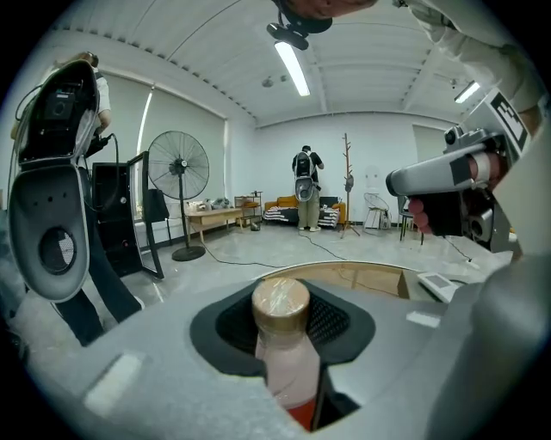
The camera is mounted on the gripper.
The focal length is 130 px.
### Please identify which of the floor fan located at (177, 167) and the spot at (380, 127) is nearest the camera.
Looks like the floor fan located at (177, 167).

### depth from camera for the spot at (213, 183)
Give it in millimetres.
2501 millimetres, roughly.

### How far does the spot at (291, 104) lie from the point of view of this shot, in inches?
It's about 97.9 inches away.

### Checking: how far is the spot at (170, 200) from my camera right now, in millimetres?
Depth: 1650 millimetres.

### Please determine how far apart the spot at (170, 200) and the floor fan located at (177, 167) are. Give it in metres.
Best guess: 0.828 metres.

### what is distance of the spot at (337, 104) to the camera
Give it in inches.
89.4 inches, roughly.

